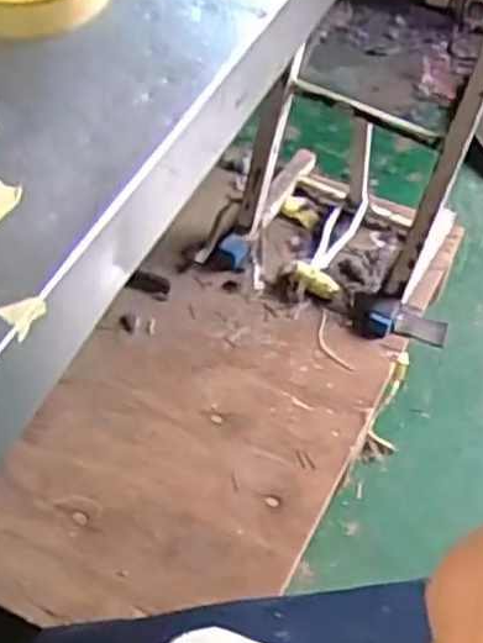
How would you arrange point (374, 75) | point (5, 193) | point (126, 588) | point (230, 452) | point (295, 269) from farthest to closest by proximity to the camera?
point (374, 75), point (295, 269), point (230, 452), point (126, 588), point (5, 193)

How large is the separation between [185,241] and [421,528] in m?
0.528

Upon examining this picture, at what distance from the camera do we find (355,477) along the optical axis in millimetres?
1111

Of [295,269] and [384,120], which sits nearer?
[384,120]

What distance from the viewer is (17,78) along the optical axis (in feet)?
1.487

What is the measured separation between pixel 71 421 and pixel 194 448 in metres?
0.157

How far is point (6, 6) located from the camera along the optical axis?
0.494m

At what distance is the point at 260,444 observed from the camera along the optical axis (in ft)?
3.343

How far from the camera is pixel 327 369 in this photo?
1090 millimetres

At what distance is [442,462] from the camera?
44.83 inches

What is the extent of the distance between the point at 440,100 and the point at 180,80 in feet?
4.346

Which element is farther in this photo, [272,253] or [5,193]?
[272,253]

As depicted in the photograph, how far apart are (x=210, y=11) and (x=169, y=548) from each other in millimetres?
612

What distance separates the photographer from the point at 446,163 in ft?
3.420

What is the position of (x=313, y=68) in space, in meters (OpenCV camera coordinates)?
(0.146, -0.514, 1.782)

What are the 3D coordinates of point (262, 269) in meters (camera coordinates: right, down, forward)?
(0.030, -0.073, 1.212)

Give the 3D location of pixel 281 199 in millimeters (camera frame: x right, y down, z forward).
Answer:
(59, -180, 1280)

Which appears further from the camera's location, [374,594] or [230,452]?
[230,452]

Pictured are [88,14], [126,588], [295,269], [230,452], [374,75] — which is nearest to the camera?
[88,14]

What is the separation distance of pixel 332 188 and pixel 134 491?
0.567 meters

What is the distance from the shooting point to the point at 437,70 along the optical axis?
1722 mm

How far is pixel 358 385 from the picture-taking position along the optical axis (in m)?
1.070

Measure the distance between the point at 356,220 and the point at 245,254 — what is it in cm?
16.5
